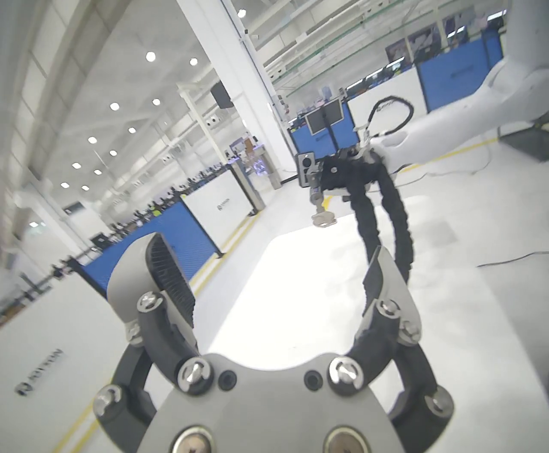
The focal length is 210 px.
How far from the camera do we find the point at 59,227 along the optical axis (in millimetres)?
4878

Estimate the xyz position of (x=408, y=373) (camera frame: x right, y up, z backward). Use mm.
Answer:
(49, -49, -69)

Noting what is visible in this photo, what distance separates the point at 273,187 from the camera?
502.5 cm

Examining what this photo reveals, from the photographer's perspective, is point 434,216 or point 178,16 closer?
point 434,216

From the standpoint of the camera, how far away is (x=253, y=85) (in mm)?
3991

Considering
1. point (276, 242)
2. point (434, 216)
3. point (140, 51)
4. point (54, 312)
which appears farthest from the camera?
point (140, 51)

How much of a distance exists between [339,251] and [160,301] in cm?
57.9

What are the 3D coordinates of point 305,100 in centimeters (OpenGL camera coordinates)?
(84.7, 349.3, -512.7)

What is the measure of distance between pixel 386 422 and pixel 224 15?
536.7cm

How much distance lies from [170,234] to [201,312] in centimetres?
111.9

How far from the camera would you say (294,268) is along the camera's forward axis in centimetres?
64.5

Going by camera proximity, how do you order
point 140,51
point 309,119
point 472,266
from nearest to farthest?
point 472,266 → point 309,119 → point 140,51

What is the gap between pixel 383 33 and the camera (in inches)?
164.14

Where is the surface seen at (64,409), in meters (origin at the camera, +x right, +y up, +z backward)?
(-1.750, -1.453, -1.482)

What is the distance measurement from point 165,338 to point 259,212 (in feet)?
13.71

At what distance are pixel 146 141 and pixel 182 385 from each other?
739.0cm

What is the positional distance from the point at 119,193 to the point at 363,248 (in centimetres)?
720.0

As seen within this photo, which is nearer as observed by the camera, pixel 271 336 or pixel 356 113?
pixel 271 336

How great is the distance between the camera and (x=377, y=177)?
0.26 meters

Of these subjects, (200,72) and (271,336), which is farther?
(200,72)

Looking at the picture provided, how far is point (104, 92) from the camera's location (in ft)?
14.52

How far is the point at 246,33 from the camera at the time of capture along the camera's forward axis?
3.72 metres

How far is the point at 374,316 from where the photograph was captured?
8.0cm
